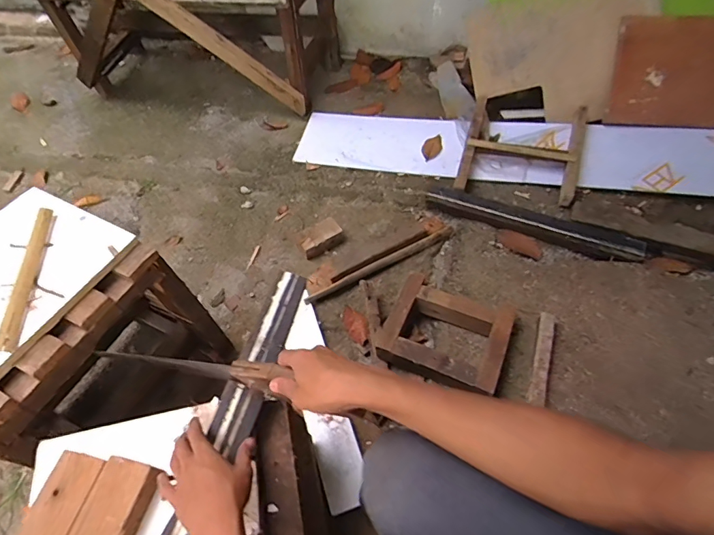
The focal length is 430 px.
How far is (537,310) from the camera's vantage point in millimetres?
972

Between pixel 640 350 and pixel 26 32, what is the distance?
2.67 m

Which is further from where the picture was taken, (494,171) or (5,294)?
(494,171)

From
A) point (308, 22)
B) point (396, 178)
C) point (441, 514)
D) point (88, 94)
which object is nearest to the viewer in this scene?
point (441, 514)

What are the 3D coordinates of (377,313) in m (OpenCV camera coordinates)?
(0.049, 0.108, 1.004)

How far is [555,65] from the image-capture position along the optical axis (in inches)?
48.22

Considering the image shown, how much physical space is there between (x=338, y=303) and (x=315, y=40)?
0.99 m

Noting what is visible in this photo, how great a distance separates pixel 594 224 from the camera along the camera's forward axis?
1069 mm

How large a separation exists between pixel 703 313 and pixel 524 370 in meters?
0.42

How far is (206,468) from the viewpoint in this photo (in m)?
0.45

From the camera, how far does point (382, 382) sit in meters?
0.39

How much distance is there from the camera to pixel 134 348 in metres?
1.04

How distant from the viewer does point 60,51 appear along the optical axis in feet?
6.05

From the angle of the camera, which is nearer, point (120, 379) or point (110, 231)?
point (110, 231)

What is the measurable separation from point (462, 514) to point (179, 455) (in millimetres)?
314

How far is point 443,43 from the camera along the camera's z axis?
61.66 inches

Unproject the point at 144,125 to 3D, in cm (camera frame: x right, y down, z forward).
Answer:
(-76.7, -51.1, 154.0)

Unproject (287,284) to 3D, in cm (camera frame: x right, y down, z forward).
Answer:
(-10.5, 2.6, 64.5)

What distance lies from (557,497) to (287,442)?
13.69 inches

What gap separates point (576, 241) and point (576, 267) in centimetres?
6.8

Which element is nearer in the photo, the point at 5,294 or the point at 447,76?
the point at 5,294

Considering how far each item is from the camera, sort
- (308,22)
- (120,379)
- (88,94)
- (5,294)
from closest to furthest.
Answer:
(5,294) → (120,379) → (308,22) → (88,94)

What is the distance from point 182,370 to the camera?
3.123 ft
